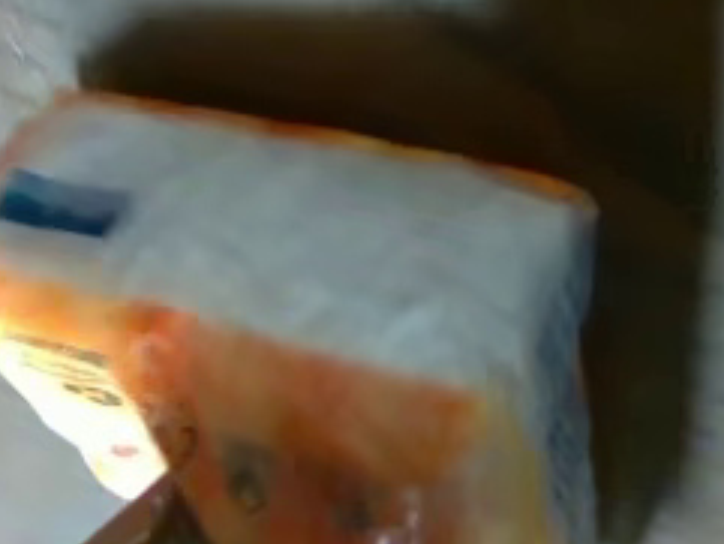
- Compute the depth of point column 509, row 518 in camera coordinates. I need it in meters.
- I'd estimate 0.077 m.
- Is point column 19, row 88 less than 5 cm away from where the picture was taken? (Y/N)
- N
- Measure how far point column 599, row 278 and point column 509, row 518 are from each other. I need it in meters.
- Looks like 0.024 m.
